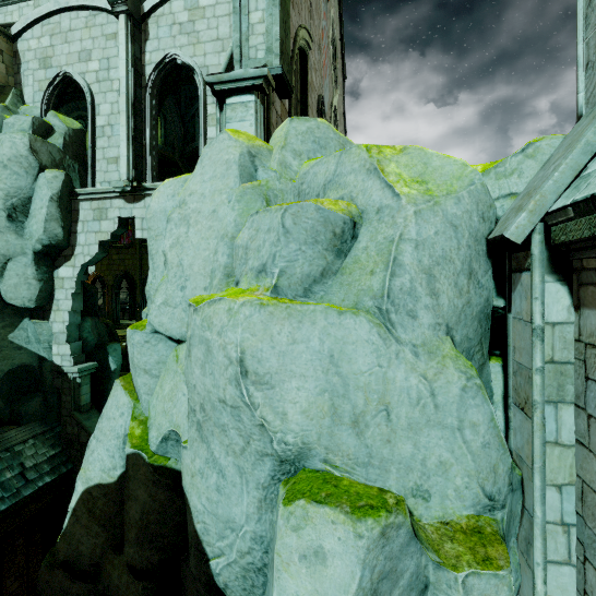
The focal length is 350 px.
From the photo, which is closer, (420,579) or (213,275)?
(420,579)

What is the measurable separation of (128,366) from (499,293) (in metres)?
23.6

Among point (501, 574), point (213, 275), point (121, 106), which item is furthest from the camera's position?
point (121, 106)

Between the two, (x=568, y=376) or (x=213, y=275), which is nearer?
(x=568, y=376)

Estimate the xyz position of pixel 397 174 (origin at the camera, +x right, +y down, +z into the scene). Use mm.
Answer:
(1180, -1469, 4061)

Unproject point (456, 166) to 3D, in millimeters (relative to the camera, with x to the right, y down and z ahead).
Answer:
(1871, -1557, 4051)

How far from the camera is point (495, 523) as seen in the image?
11.4ft

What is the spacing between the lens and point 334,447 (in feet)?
11.1

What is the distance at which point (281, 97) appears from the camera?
7.17 meters

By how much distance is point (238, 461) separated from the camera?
367 cm

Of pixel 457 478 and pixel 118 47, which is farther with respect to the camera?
pixel 118 47

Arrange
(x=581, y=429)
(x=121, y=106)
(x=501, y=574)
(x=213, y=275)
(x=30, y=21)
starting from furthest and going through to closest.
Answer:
(x=30, y=21), (x=121, y=106), (x=213, y=275), (x=581, y=429), (x=501, y=574)

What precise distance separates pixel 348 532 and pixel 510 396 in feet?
8.80

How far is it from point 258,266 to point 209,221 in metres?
1.81

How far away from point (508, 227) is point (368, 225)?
1409 millimetres

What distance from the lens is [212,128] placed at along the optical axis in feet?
38.5

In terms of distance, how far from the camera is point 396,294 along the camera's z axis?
3607 millimetres

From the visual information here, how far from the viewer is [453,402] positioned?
3526mm

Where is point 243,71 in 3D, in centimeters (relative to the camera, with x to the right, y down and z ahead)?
(-97, -409, 612)

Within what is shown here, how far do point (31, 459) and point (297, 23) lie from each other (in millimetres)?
16054

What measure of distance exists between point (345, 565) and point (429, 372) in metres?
1.81

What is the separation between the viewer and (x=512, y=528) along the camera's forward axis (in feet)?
12.3

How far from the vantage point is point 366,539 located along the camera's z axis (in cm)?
260
